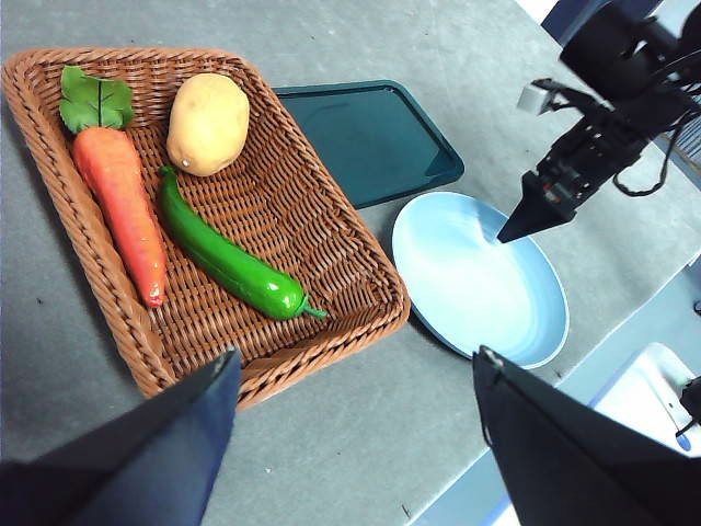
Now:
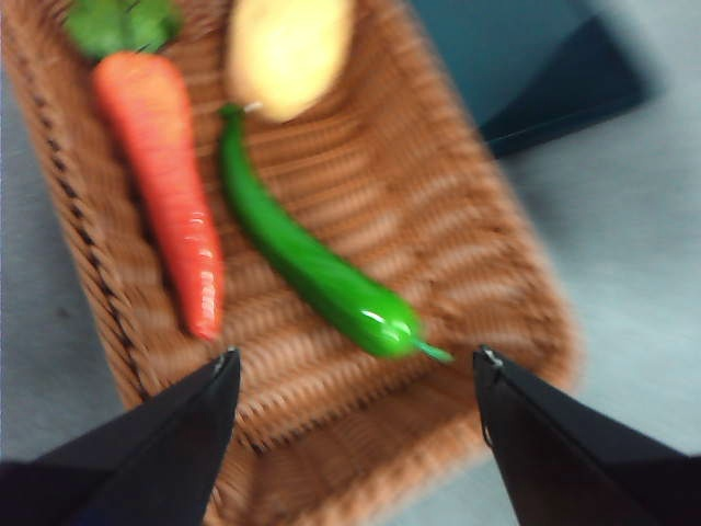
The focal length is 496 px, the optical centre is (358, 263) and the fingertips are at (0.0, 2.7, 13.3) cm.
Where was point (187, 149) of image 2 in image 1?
[141, 187]
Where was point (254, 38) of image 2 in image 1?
[187, 119]
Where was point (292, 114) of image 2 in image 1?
[213, 171]
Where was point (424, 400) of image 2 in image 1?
[308, 343]
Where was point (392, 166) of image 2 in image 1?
[283, 205]
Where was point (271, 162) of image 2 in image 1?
[199, 203]
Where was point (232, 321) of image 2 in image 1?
[172, 304]
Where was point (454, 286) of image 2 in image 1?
[327, 280]
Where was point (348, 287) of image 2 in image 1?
[256, 269]
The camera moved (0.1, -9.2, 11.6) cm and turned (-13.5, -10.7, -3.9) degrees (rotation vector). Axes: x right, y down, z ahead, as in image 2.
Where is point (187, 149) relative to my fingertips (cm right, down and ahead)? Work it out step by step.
In image 1: (141, 187)
Lens distortion: small
With the camera's turn undone = (141, 187) rotated by (13.5, 10.7, 3.9) degrees = (243, 57)
Shift in y = 57 - 149 = -92 px
Pixels from centre = 57 - 263 = -206 px
Depth = (focal length * move down - pixels from centre * move ahead) / shift = (496 * (-9.2) - (-206) * 11.6) / (-92) = (-4563.2 - (-2389.6)) / (-92) = -2173.6 / (-92) = 23.6 cm
Right of the camera = (x - centre x) * depth / focal length = (187 - 358) * 23.6 / 496 = -8.1 cm
Down from the camera = (y - centre y) * depth / focal length = (149 - 263) * 23.6 / 496 = -5.4 cm
Offset = (right, down, depth) - fingertips = (-8.1, -5.4, 23.6) - (0.0, 2.7, 13.3) = (-8.1, -8.1, 10.3) cm
Would closing now pinch that exact spot? no
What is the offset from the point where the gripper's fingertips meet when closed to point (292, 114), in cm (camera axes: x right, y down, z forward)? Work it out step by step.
In image 1: (213, 171)
Lens distortion: small
With the camera's turn undone = (213, 171) rotated by (13.5, 10.7, 3.9) degrees = (313, 41)
Shift in y = 41 - 114 = -73 px
Pixels from centre = 41 - 263 = -222 px
Depth = (focal length * move down - pixels from centre * move ahead) / shift = (496 * (-9.2) - (-222) * 11.6) / (-73) = (-4563.2 - (-2575.2)) / (-73) = -1988 / (-73) = 27.2 cm
Right of the camera = (x - centre x) * depth / focal length = (292 - 358) * 27.2 / 496 = -3.6 cm
Down from the camera = (y - centre y) * depth / focal length = (114 - 263) * 27.2 / 496 = -8.2 cm
Offset = (right, down, depth) - fingertips = (-3.6, -8.2, 27.2) - (0.0, 2.7, 13.3) = (-3.6, -10.9, 13.9) cm
Would closing now pinch that exact spot? no
